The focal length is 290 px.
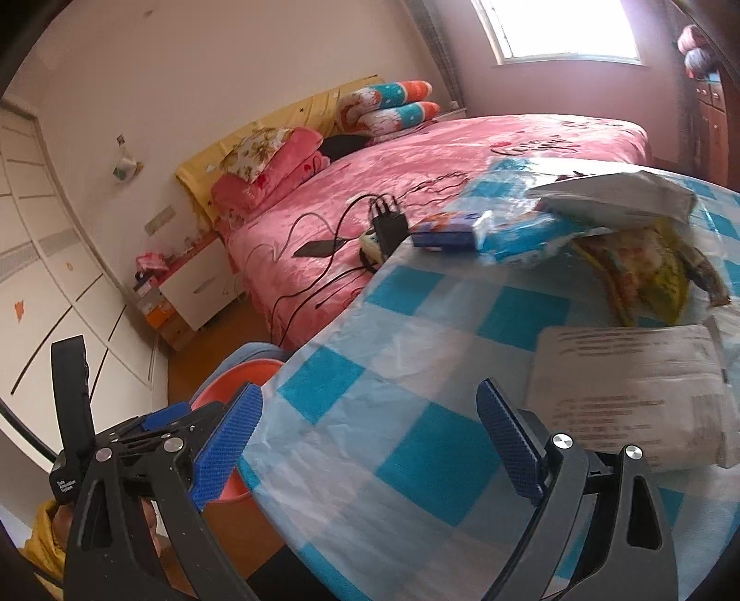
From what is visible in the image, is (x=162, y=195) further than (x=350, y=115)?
No

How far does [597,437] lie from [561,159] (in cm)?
46.7

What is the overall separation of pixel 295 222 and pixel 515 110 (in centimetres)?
245.1

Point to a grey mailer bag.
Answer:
(629, 393)

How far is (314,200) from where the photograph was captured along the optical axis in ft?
3.836

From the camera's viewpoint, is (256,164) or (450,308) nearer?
(450,308)

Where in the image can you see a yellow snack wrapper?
(648, 272)

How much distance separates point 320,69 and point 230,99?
0.807 meters

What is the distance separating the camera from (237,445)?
87 mm

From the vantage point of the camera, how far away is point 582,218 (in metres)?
0.131

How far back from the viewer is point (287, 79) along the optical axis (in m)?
1.705

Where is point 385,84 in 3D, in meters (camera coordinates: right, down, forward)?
(0.108, -1.593, 1.662)

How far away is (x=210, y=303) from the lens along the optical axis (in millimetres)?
1647

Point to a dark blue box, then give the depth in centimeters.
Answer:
[444, 233], 25.5 centimeters

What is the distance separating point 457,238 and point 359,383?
0.152 metres

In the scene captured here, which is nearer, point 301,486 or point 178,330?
point 301,486

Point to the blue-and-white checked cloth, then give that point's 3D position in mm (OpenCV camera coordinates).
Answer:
[416, 370], at (31, 46, 185)

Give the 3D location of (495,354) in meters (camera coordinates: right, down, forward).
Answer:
(0.080, 0.034, 0.168)

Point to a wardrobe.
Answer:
(45, 277)

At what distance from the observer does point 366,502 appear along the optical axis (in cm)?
12.5

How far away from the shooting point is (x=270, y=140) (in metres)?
1.361

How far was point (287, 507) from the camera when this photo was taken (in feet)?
0.442

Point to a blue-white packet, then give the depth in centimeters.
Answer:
(522, 235), 15.7 centimeters
